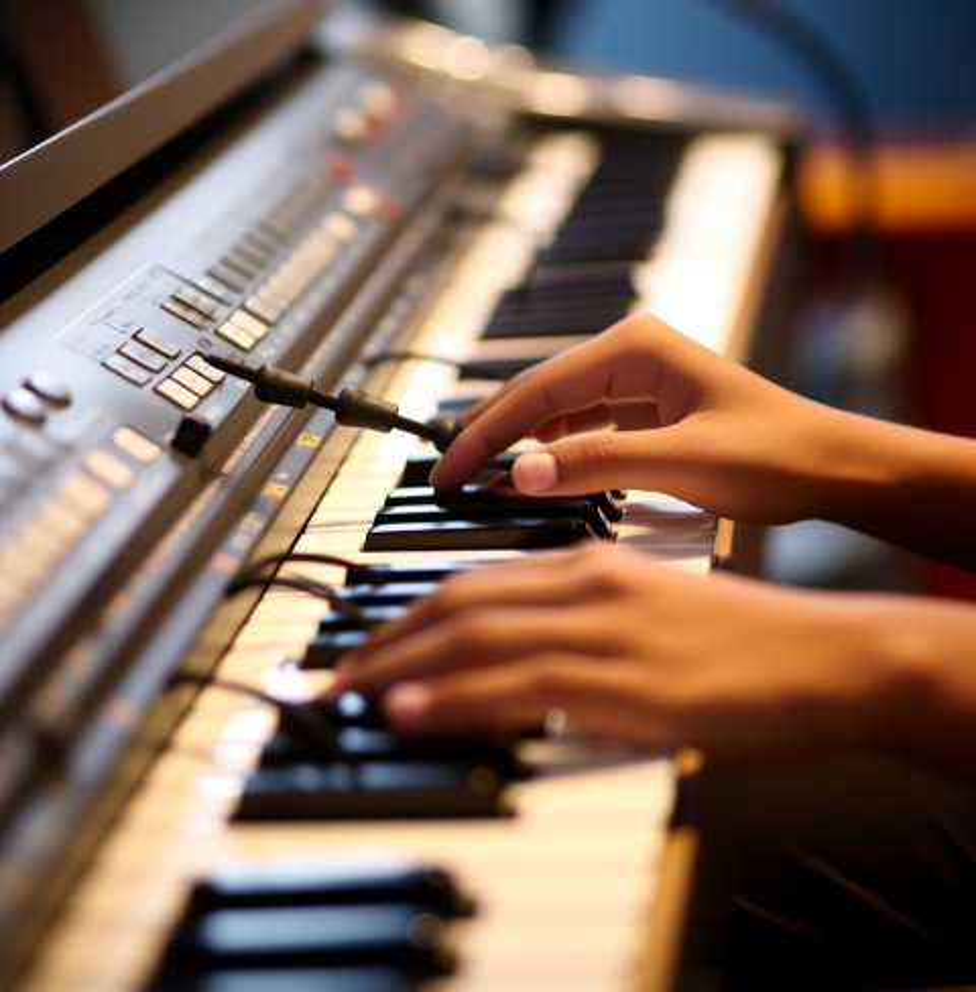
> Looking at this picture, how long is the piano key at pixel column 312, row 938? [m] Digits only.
0.083
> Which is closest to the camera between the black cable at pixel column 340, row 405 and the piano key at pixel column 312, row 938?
piano key
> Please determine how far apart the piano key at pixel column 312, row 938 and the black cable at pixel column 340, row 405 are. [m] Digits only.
0.265
